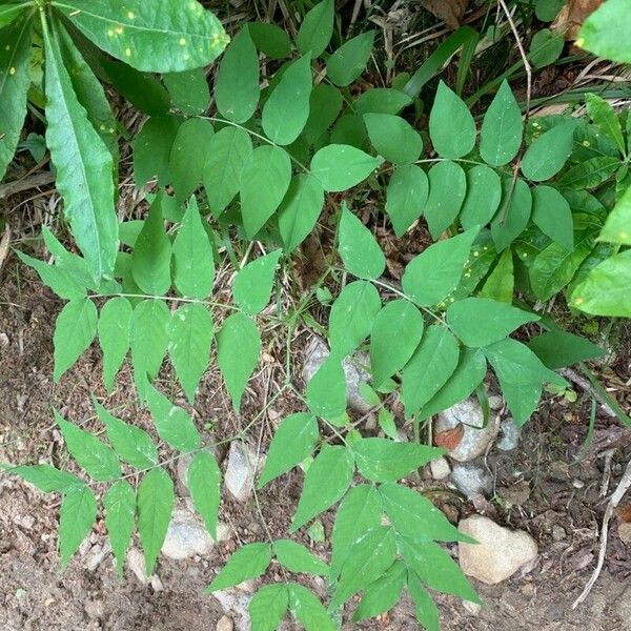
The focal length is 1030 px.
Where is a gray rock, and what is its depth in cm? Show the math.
Location: (493, 550)
Edge pixels: (459, 543), (535, 557)
Size in the image = √((535 - 459)² + (557 - 543)²) = 77 px
Real size ≈ 5.3 cm
Depth = focal length × real size / size in the image = 1030 × 5.3 / 77 = 70.9 cm
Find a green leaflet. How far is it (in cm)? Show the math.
Location: (80, 166)
Edge pixels: (46, 29), (107, 276)
Size in the image = √((107 - 46)² + (276 - 29)²) = 254 px
Real size ≈ 12.3 cm
Depth = focal length × real size / size in the image = 1030 × 12.3 / 254 = 49.9 cm
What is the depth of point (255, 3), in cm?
67.1
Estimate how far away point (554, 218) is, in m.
0.569
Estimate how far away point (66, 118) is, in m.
0.506
